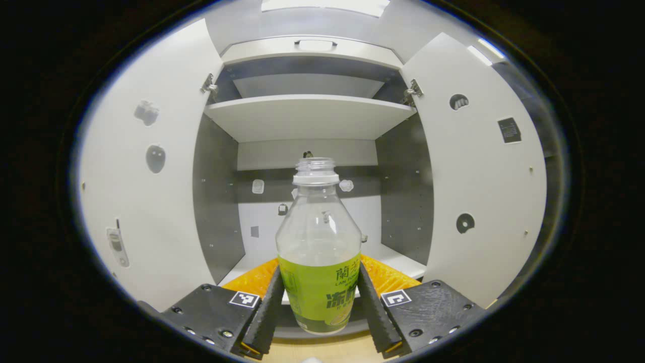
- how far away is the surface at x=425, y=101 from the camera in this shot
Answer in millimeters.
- 251 mm, roughly.
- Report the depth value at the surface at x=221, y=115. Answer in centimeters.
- 26.4 cm.
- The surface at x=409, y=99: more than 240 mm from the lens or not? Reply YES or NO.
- YES
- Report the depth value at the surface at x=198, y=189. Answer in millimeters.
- 226 mm or so.
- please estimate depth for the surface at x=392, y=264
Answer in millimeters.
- It's 347 mm away.
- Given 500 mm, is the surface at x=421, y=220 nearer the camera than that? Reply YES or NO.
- YES
